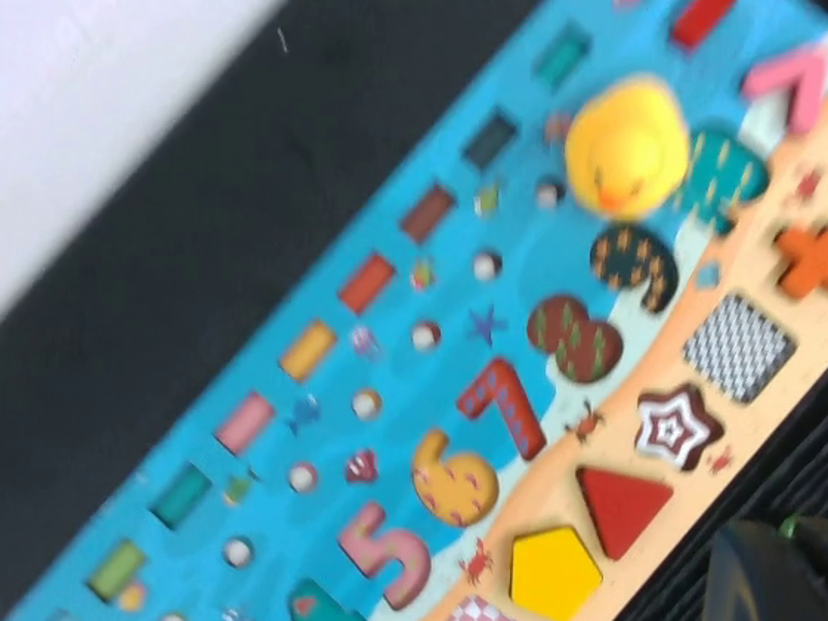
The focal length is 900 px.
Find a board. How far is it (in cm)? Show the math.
Position in the image: (404, 365)
Edges: (306, 278), (648, 577)
Apparent span = √((648 - 306)² + (577 - 278)²) = 454 px
Physical span ≈ 17.2 cm
Depth = focal length × physical span / apparent span = 900 × 17.2 / 454 = 34.1 cm
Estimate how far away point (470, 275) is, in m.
0.353
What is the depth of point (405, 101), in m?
0.366
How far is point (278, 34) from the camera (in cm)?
37.4
